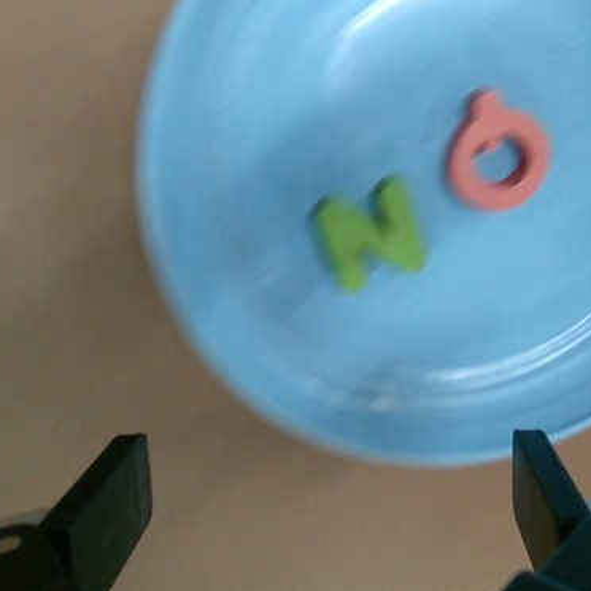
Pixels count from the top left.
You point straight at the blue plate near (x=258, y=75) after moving 22 mm left and 99 mm up.
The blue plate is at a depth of 178 mm.
